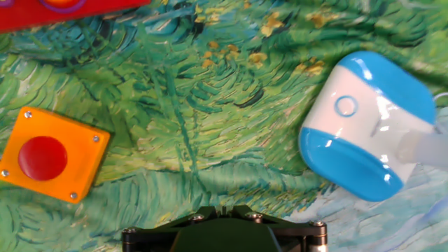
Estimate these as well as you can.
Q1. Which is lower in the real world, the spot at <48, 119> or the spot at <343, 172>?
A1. The spot at <343, 172>.

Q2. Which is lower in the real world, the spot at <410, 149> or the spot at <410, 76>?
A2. The spot at <410, 76>.

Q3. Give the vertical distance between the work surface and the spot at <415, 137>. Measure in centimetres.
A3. Roughly 4.3 centimetres.

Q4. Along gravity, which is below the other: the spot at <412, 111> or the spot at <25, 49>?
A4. The spot at <25, 49>.

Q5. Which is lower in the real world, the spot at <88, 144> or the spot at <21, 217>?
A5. The spot at <21, 217>.

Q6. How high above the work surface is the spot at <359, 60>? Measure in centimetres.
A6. Roughly 1.9 centimetres.

